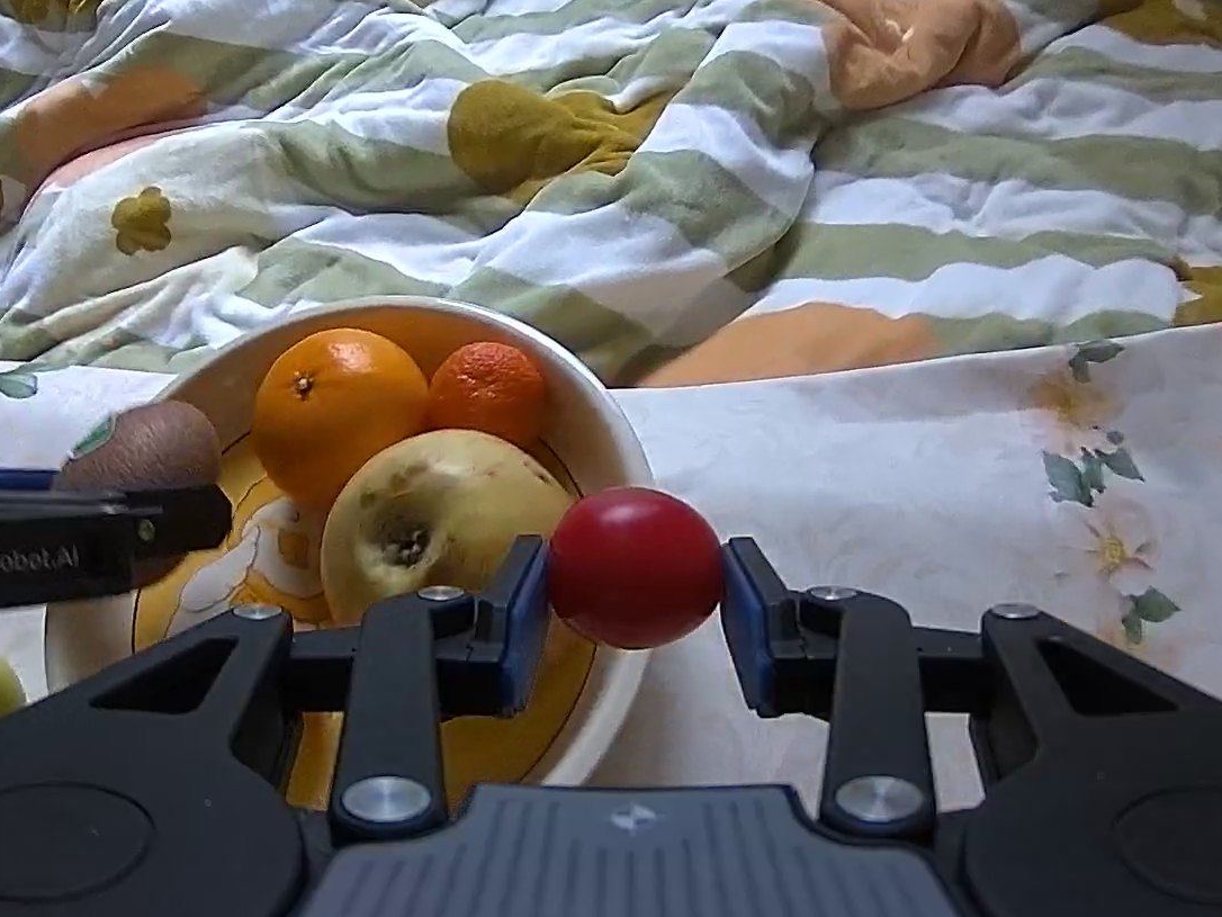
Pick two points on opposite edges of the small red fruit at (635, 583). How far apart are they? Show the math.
True size ≈ 2.7 cm
Edge pixels: (635, 487), (635, 648)
Size in the image = 648 − 487 = 161 px
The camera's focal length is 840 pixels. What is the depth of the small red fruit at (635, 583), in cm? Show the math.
Depth = focal length × true size / size in the image = 840 × 2.7 / 161 = 14.1 cm
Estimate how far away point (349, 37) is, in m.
0.773
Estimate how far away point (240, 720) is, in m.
0.065
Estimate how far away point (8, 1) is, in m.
0.806
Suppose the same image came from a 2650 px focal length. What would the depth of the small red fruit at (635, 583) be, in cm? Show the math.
Depth = focal length × true size / size in the image = 2650 × 2.7 / 161 = 44.4 cm
